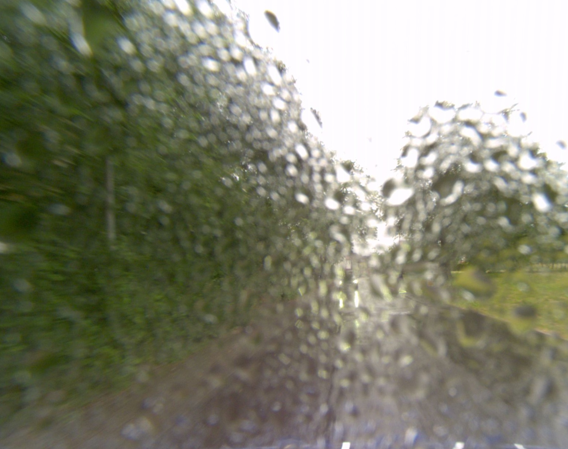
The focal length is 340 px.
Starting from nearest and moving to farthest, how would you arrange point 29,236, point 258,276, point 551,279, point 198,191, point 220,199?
point 29,236, point 198,191, point 220,199, point 258,276, point 551,279

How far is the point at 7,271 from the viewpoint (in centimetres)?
309

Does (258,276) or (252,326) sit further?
(258,276)

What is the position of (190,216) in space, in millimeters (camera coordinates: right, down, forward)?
(-1550, -90, 6356)

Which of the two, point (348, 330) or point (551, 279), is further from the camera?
point (551, 279)

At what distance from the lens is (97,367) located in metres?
4.02

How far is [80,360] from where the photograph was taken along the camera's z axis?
160 inches

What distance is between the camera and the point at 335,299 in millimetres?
19519

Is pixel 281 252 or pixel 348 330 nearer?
pixel 348 330

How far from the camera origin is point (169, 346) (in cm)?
540

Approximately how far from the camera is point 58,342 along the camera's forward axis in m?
4.21

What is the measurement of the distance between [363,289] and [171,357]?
24.4m

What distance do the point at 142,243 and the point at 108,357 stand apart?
6.72 ft

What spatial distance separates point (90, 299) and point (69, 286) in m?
0.46

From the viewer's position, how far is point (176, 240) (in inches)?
259

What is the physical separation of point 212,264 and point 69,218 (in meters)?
3.59

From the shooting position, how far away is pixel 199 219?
667cm

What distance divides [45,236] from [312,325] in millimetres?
7834

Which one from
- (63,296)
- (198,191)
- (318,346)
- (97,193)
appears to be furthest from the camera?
(318,346)

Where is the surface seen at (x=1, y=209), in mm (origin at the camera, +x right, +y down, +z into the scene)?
(-2431, -82, 3564)

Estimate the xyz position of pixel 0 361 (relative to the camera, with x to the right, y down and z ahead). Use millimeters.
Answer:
(-2502, 1270, 3435)

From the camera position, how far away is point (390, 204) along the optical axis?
24.7 meters

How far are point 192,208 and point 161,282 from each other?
1.68 meters
